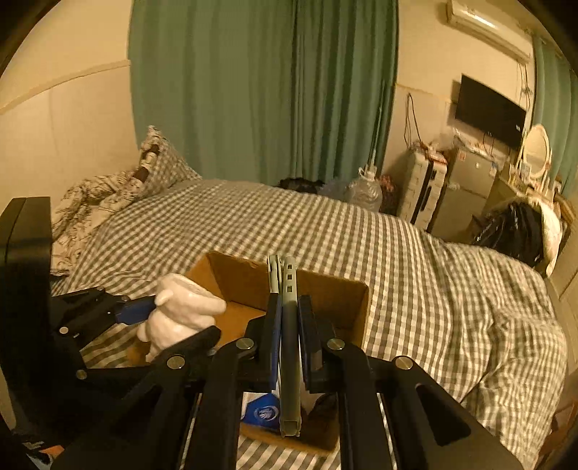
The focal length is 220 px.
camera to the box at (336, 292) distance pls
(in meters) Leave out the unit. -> 0.26
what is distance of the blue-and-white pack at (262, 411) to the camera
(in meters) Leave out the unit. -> 0.20
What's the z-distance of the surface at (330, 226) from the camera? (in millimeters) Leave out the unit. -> 480
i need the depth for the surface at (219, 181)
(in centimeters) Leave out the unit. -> 70
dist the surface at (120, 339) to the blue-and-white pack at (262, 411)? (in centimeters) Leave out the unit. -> 24
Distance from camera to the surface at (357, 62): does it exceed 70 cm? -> yep
